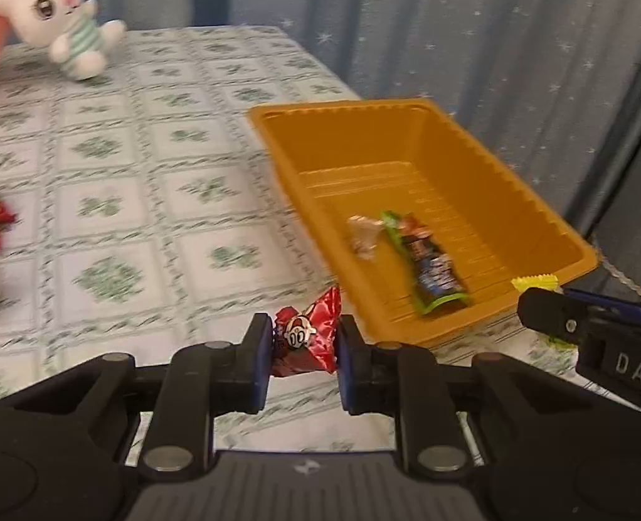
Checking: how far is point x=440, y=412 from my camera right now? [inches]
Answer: 3.0
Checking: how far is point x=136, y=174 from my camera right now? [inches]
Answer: 16.6
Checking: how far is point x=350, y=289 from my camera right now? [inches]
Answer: 11.5
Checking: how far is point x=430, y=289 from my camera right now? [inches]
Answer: 14.4
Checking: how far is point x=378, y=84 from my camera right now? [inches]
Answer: 38.5
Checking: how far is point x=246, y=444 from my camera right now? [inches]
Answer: 10.6
